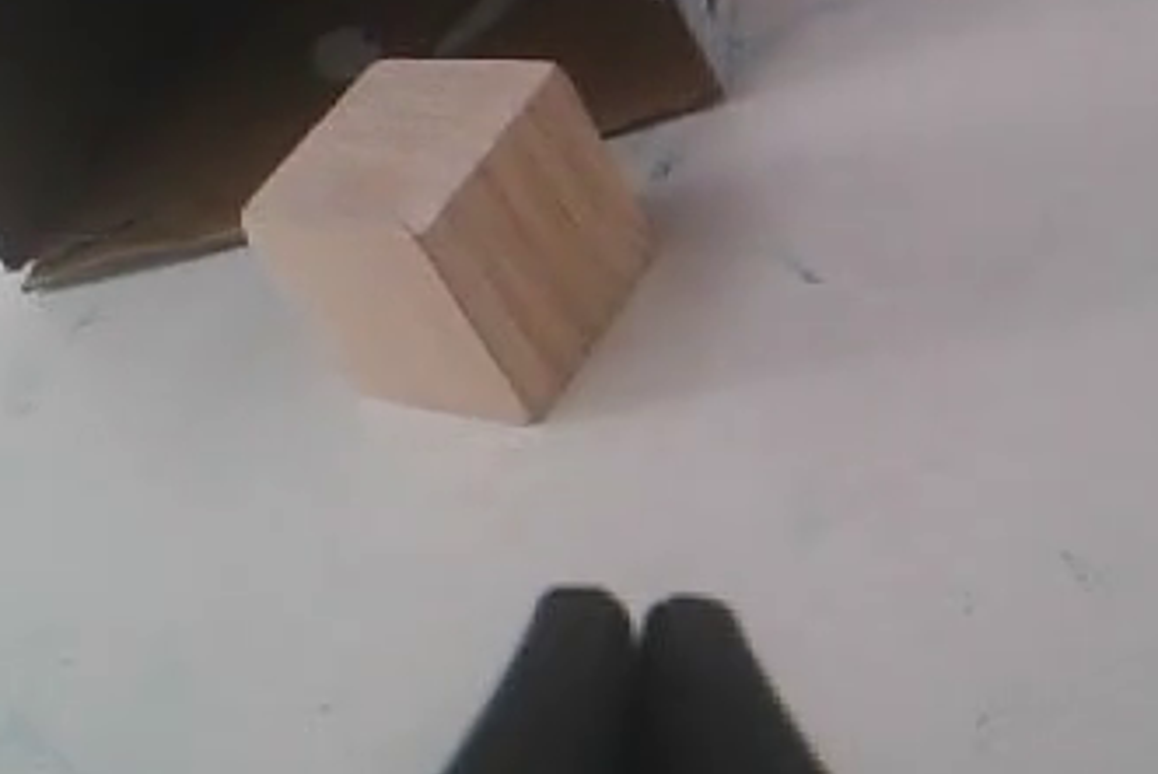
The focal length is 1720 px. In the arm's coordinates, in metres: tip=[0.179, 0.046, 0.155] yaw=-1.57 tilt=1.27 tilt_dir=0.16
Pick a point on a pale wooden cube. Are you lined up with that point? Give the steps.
Pale wooden cube: at (456, 232)
Where the gripper would land if lowered straight down: below the picture
Error right in the picture ≈ -0.089 m
Error up in the picture ≈ 0.218 m
Picture right, in the arm's axes = (cos(yaw), sin(yaw)) = (cos(-1.57), sin(-1.57)) = (0.001, -1.000)
Picture up, in the arm's axes = (-sin(yaw), cos(yaw)) = (1.000, 0.001)
Move = error right × picture right + error up × picture up = -0.089 × (0.001, -1.000) + 0.218 × (1.000, 0.001) = (0.218, 0.089) m
New position = tip + move = (0.179, 0.046) + (0.218, 0.089) = (0.397, 0.135) m
Length of the move = √(0.218² + 0.089²) = 0.235 m
Lined up (within 0.02 m)? 0.235 ≥ 0.02, so no
